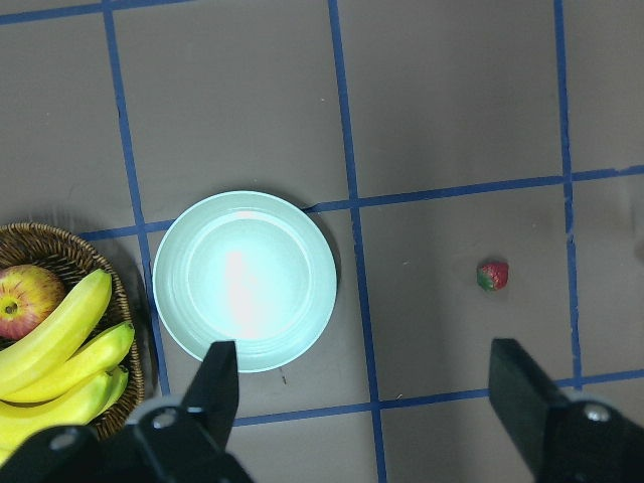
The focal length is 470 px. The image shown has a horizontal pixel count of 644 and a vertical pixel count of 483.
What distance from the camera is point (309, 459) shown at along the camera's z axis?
0.556 metres

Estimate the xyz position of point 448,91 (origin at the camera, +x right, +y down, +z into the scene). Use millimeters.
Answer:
(128, -162, 511)

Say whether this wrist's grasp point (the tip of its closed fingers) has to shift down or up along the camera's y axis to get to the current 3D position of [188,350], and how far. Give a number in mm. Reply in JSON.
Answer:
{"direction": "down", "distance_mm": 82}

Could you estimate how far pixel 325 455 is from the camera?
0.556m

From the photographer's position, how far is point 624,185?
527 mm

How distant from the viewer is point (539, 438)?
4.40 inches

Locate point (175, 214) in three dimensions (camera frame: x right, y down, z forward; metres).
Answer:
(-0.171, -0.028, 0.520)

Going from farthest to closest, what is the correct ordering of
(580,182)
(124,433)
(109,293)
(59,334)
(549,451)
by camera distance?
(580,182) → (109,293) → (59,334) → (124,433) → (549,451)

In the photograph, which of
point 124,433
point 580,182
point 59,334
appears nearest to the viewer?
point 124,433

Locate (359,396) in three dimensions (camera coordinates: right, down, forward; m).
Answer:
(0.035, 0.183, 0.549)

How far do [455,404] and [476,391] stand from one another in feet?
0.093

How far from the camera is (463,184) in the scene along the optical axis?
0.523 meters

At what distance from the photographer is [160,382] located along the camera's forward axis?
0.541m

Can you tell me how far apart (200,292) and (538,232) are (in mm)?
385

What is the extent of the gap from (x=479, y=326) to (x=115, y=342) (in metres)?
0.393

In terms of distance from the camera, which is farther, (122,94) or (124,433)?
(122,94)

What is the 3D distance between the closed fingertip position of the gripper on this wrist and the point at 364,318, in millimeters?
383

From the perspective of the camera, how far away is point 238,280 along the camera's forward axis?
0.523 metres

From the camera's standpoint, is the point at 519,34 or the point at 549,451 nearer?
the point at 549,451

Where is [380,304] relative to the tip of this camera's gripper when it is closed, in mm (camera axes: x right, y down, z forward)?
(46, 35, 377)

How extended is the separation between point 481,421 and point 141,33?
578mm

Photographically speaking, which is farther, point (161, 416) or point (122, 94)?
point (122, 94)

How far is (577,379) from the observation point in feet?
1.811

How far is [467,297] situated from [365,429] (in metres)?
0.195

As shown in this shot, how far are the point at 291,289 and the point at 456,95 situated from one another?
0.279 meters

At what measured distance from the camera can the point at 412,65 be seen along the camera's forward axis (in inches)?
19.97

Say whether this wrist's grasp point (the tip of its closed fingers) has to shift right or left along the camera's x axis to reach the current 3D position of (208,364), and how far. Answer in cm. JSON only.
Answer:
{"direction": "left", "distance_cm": 4.5}
